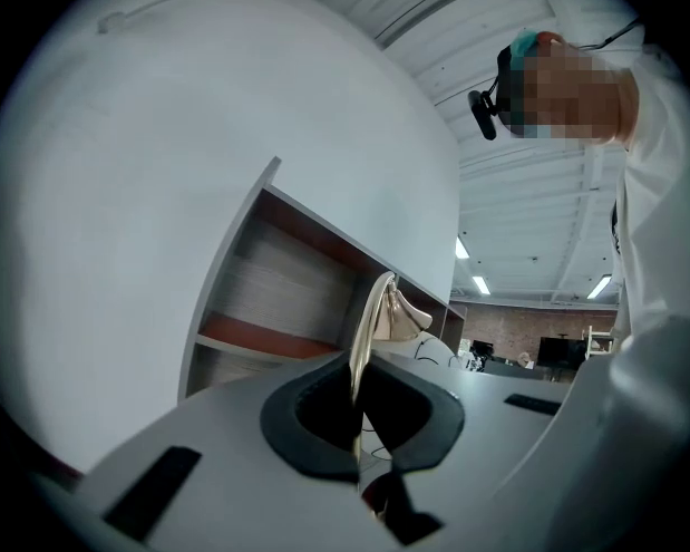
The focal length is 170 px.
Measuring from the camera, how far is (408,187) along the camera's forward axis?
0.60 metres

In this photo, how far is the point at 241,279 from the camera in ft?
1.00

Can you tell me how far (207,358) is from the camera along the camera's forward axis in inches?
10.46

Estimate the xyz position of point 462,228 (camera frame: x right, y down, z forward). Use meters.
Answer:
(1.719, -0.701, 2.114)

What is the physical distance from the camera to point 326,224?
0.857 ft

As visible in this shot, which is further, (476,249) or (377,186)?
(476,249)

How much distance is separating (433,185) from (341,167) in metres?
0.57

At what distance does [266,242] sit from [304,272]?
0.11 m

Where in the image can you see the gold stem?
[366,333]

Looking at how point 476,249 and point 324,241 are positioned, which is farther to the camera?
point 476,249

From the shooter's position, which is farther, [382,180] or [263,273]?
[382,180]

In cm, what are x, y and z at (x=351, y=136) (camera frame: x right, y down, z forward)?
(1.9, -44.0, 43.8)

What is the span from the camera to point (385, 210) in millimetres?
524

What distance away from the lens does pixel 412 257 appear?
61.9 centimetres

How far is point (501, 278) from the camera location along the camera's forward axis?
275.4 centimetres

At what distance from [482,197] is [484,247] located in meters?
1.05

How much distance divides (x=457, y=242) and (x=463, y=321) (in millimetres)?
1639

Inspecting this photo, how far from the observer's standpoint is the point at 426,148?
71.3 cm
